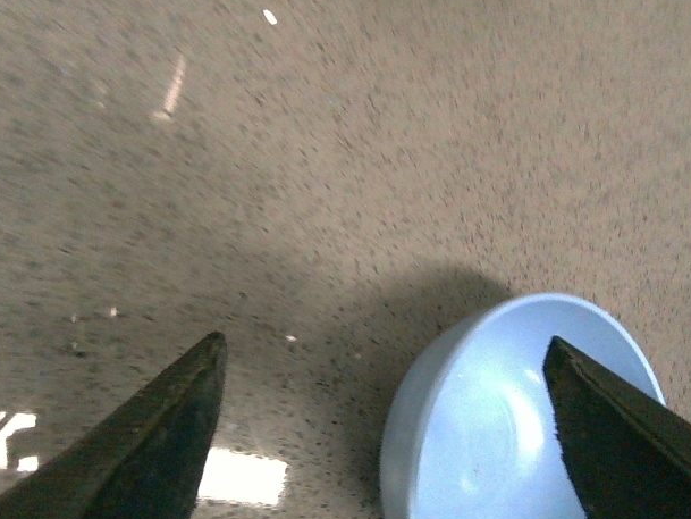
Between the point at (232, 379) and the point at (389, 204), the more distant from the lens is the point at (389, 204).
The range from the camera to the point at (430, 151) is 24.8 cm.
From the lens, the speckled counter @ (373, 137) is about 23.2 cm away.
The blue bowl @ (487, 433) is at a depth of 22.1 cm.
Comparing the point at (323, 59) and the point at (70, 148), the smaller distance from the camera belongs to the point at (70, 148).
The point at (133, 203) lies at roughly 17.2 cm from the camera.
